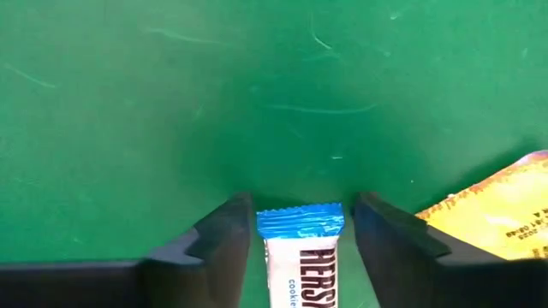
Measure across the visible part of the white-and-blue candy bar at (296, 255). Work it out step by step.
True span ≈ 2.5 cm
Edges: (265, 255), (336, 255)
Span in pixels = 336 - 265 = 71 px
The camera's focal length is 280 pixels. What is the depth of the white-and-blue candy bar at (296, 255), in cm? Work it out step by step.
Depth = focal length × true span / span in pixels = 280 × 2.5 / 71 = 9.9 cm
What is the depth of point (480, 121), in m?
0.091
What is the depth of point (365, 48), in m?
0.086
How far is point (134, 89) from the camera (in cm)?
9.4
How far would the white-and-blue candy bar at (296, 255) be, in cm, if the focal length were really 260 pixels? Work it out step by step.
Depth = focal length × true span / span in pixels = 260 × 2.5 / 71 = 9.2 cm
